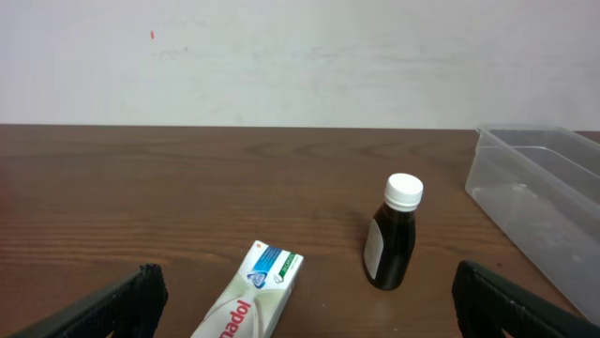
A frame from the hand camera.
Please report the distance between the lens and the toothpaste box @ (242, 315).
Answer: 23.3 cm.
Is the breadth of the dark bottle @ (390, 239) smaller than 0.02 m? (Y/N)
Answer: N.
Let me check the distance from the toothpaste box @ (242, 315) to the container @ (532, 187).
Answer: 31.9 cm.
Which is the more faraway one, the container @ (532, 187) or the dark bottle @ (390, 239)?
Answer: The container.
